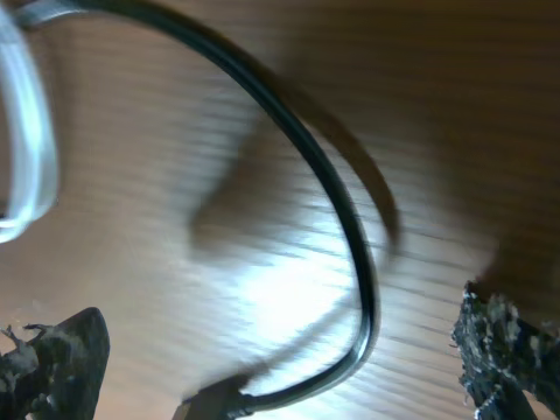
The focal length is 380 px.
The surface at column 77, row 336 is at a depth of 0.087 metres.
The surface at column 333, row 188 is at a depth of 0.093 metres.
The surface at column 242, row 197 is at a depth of 0.102 metres.
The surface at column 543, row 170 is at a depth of 0.079 metres.
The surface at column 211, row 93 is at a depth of 0.094 metres.
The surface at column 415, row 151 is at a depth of 0.085 metres.
